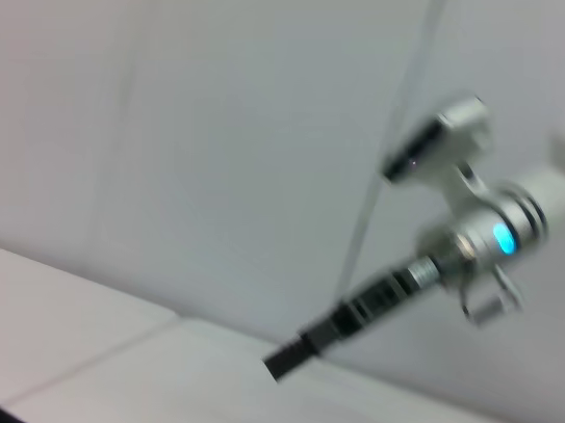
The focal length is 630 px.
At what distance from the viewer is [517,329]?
2.529 feet

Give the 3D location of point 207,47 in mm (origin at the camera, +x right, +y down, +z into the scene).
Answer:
(-101, -221, 856)

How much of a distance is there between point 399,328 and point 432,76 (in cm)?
31.7

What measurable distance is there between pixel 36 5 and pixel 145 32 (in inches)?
6.95

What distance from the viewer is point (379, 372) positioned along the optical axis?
2.678 feet

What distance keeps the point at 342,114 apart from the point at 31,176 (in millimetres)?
467

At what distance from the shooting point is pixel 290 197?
0.835 metres

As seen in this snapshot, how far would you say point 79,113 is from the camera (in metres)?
0.908

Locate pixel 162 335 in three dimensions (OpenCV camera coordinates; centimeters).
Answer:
(-14.6, 15.2, 77.0)

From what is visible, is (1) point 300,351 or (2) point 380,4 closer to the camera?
(1) point 300,351

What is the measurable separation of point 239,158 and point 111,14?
274 mm

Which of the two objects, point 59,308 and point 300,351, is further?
point 59,308

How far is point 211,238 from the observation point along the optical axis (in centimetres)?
86.5

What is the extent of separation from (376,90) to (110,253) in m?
0.433

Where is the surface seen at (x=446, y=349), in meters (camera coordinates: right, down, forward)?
(0.204, 0.172, 0.793)

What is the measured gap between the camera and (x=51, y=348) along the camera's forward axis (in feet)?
2.143

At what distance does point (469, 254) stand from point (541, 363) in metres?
0.334

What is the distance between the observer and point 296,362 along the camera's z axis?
53.6 centimetres

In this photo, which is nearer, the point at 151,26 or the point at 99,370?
the point at 99,370

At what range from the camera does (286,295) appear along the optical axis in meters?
0.842

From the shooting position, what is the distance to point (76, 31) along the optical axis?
0.904 m
